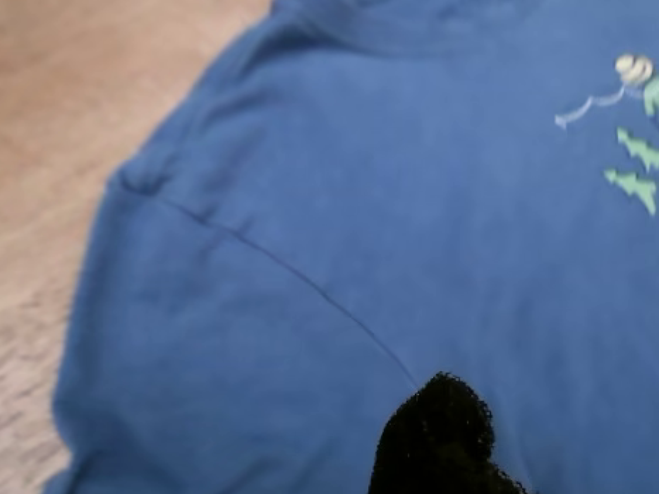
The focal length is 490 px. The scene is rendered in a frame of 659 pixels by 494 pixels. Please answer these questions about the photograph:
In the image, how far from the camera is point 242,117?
0.220m

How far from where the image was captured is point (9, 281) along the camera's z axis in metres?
0.195

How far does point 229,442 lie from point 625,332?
0.159 m

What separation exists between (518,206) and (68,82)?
0.681 feet

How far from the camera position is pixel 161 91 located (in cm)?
22.9

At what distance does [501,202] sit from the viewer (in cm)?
21.4

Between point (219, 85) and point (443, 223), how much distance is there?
11.8cm

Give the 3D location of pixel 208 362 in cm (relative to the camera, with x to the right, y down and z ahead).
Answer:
(-4.3, 4.1, 18.5)

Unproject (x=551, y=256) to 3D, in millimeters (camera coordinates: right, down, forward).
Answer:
(96, 4, 205)

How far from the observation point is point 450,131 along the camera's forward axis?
0.744 feet

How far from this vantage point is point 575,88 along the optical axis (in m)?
0.240

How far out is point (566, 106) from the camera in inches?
9.26

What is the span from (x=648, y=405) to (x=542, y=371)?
4.2cm

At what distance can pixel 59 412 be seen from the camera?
17.2 cm

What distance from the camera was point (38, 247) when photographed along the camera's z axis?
0.200m

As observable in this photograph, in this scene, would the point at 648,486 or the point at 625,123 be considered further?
the point at 625,123

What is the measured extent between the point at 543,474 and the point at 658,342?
0.074m

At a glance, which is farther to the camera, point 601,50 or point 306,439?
point 601,50

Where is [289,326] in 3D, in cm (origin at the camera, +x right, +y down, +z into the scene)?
(-1.5, 3.0, 19.0)

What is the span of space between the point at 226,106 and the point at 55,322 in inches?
4.25

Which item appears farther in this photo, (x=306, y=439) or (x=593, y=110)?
(x=593, y=110)
